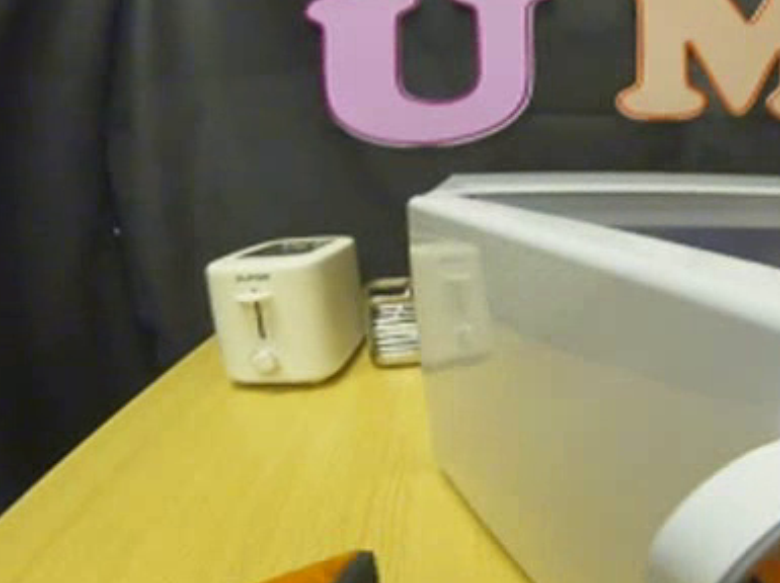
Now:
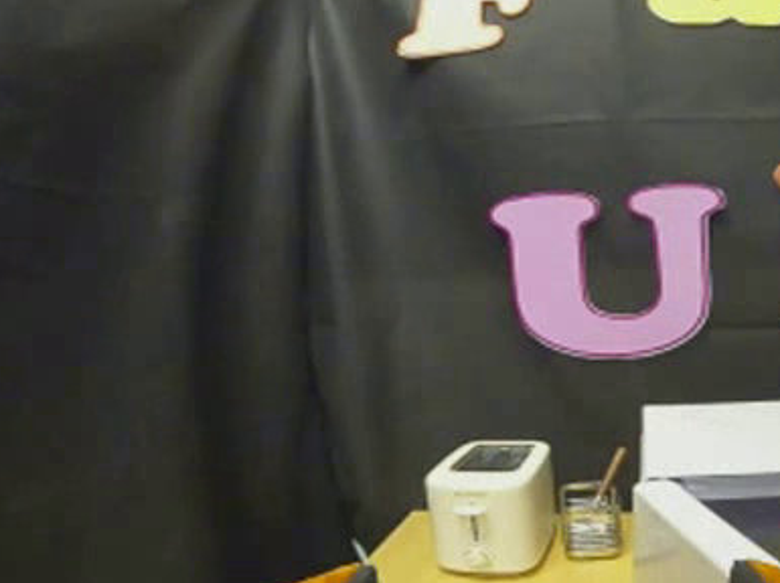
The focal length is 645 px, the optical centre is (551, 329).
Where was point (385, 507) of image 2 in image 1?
[184, 330]
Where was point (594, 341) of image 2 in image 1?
[406, 128]
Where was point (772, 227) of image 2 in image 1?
[604, 16]
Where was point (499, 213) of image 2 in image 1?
[315, 8]
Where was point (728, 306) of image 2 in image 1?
[552, 91]
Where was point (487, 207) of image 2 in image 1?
[303, 4]
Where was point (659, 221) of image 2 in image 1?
[482, 9]
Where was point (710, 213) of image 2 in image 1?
[537, 1]
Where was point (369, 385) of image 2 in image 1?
[168, 201]
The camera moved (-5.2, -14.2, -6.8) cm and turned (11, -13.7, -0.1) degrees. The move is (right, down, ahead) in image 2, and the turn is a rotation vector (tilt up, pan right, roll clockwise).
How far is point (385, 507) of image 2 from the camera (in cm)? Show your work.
In image 1: (184, 330)
Lens distortion: too large to triangulate
Estimated depth ~ 100.3 cm
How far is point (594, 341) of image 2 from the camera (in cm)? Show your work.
In image 1: (406, 128)
Lens distortion: too large to triangulate
Estimated depth ~ 90.4 cm
